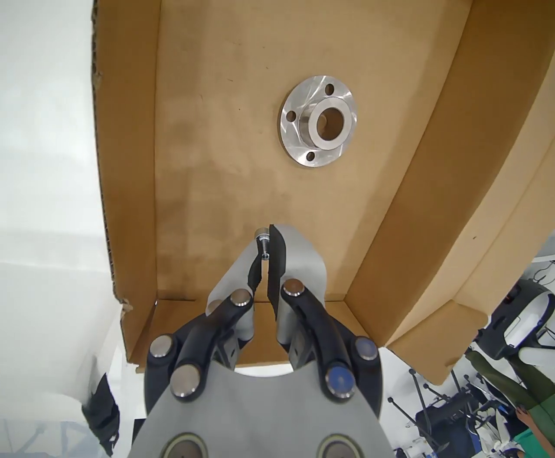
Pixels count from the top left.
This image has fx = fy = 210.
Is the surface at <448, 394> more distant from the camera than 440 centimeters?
nope
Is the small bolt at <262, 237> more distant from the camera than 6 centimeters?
yep
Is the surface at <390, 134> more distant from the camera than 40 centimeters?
nope
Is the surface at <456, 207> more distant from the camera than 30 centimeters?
nope
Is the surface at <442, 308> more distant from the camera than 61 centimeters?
nope
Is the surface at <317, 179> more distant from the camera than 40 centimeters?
nope
